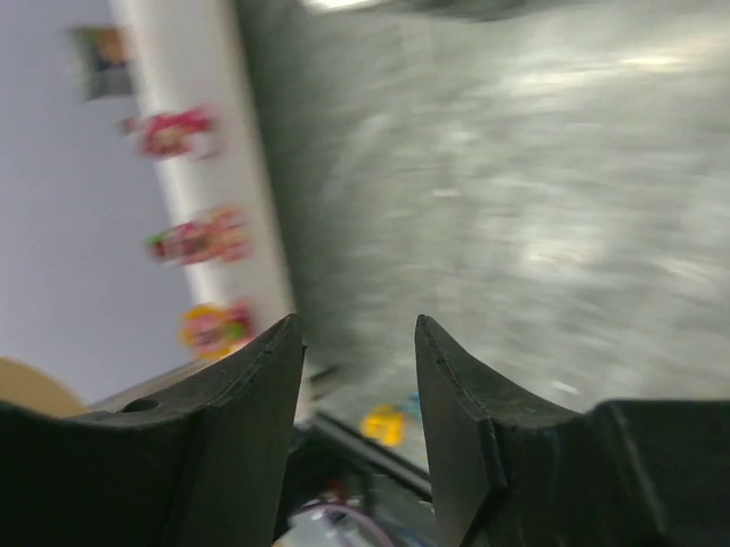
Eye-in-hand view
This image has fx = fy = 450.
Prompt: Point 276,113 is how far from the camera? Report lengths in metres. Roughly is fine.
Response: approx. 0.42 m

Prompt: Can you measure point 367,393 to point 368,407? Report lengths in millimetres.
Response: approx. 17 mm

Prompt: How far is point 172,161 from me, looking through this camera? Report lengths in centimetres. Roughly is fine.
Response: approx. 48 cm

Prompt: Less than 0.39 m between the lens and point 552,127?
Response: yes

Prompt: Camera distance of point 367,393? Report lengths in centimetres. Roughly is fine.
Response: approx. 45 cm

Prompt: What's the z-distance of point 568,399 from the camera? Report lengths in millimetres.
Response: approx. 273 mm

